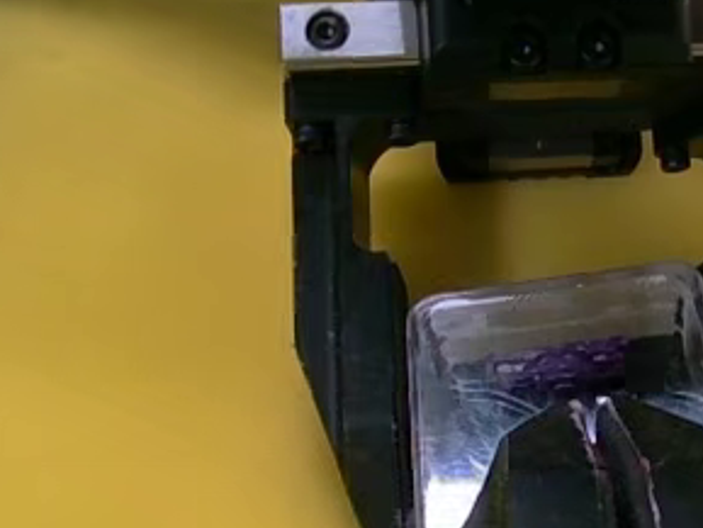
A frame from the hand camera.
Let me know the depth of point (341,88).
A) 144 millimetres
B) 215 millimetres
A
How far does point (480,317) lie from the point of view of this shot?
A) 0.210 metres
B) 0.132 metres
B
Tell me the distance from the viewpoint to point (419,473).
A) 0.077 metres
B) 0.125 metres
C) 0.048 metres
B
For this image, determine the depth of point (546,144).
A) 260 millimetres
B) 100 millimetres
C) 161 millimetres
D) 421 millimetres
C
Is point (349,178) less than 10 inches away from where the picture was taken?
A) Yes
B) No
A
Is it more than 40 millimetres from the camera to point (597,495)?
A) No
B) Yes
B
